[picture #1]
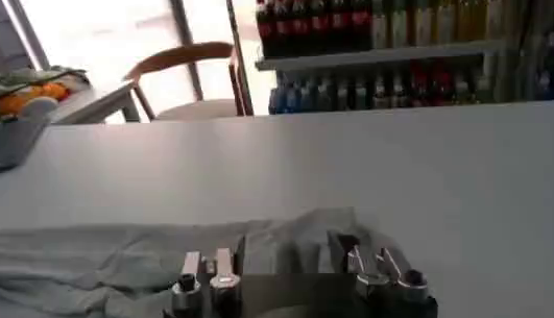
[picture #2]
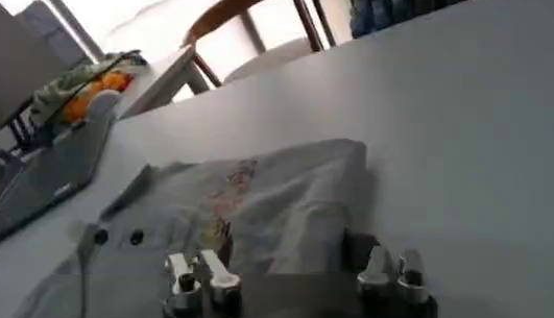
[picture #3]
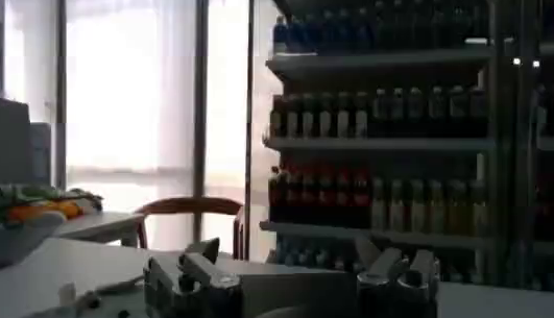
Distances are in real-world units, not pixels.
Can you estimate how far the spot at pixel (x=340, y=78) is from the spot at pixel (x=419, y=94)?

366 millimeters

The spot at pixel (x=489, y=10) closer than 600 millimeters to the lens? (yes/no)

no

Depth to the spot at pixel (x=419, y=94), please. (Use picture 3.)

1357 millimeters

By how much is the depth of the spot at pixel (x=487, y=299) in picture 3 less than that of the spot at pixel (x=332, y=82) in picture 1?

930 millimeters

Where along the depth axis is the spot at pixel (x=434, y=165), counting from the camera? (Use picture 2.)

240 millimeters

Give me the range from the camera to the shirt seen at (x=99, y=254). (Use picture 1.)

401 millimeters

